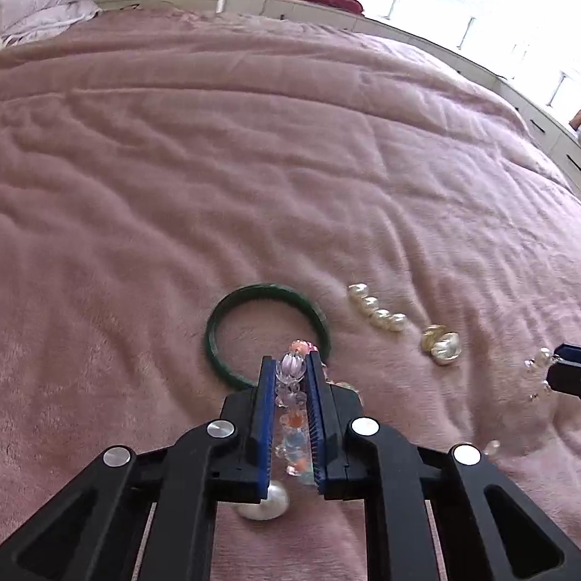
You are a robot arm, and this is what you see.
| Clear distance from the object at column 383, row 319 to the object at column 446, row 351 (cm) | 2.5 |
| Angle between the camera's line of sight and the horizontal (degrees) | 52 |
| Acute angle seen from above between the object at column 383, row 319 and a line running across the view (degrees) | 38 |
